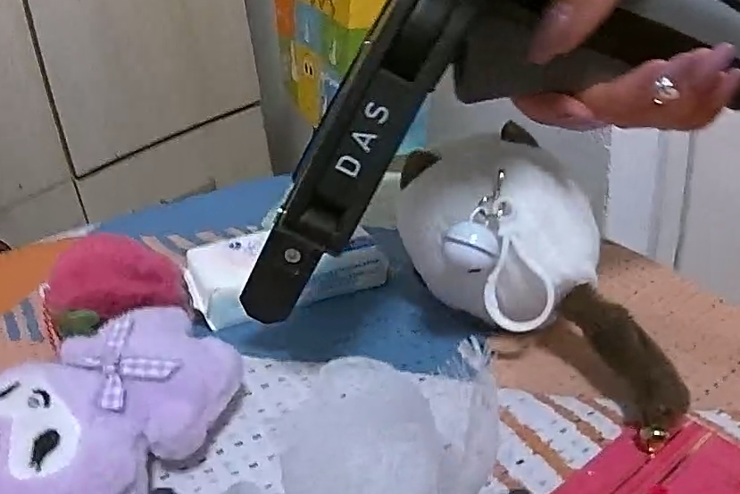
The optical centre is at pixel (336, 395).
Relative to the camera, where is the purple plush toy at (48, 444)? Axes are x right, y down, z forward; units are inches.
(-3.2, 1.1, 6.9)
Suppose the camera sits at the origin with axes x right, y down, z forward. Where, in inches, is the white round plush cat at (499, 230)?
(2.2, -1.5, 8.7)
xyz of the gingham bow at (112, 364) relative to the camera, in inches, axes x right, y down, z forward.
(-2.7, 0.2, 7.8)
